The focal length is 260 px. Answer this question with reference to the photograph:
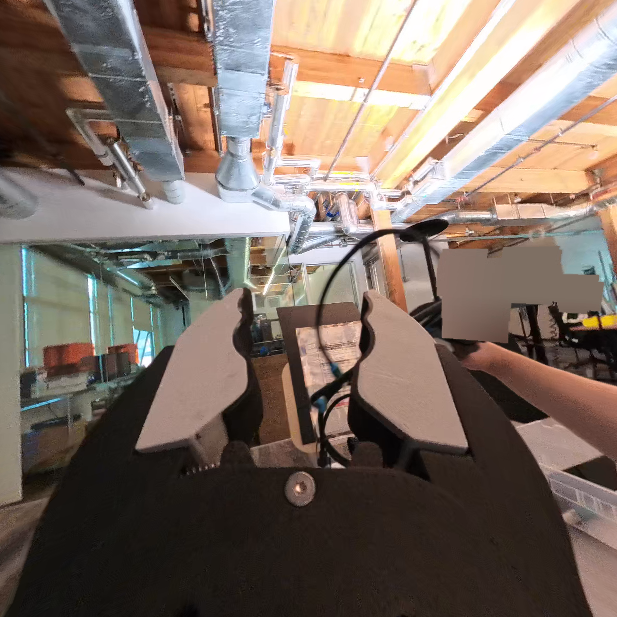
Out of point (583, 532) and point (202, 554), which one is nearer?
point (202, 554)

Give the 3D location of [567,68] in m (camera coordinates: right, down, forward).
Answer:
(1.781, -1.644, 1.777)

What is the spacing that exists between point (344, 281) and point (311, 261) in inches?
30.96

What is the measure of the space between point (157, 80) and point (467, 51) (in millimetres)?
2301

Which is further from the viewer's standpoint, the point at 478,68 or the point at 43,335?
the point at 43,335

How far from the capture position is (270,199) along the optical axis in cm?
295.2

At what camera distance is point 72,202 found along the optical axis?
2633mm

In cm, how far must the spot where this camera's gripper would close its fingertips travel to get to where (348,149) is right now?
391.7

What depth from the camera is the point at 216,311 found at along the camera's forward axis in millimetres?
108

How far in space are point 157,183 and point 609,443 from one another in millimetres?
3611

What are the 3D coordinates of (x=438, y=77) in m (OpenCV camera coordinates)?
(1.178, -2.090, 2.346)

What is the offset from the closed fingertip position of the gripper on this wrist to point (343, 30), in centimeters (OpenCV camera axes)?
(27.6, -218.5, 189.9)

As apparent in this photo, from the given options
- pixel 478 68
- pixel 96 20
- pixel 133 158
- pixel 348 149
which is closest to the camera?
pixel 96 20

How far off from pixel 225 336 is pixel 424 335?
73 millimetres

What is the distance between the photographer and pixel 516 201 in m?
4.832

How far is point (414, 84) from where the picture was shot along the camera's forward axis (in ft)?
7.803

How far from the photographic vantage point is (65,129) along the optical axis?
255.1 cm

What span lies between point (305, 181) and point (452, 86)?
4.987 ft

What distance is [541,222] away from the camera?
191.87 inches

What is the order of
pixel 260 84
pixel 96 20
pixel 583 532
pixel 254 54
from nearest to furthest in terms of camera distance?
pixel 583 532 < pixel 96 20 < pixel 254 54 < pixel 260 84

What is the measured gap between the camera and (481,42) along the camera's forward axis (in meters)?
1.918

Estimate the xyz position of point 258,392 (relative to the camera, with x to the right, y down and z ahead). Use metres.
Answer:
(-0.015, 0.025, 0.077)

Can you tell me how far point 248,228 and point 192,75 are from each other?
54.64 inches

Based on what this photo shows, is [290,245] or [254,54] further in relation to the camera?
[290,245]

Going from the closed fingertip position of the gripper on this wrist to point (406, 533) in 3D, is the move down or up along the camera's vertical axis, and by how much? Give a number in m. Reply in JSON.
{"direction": "down", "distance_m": 0.048}

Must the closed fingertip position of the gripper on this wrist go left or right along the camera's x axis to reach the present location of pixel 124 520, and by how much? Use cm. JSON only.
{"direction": "left", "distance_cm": 3.3}

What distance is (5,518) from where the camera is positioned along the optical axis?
2116 millimetres
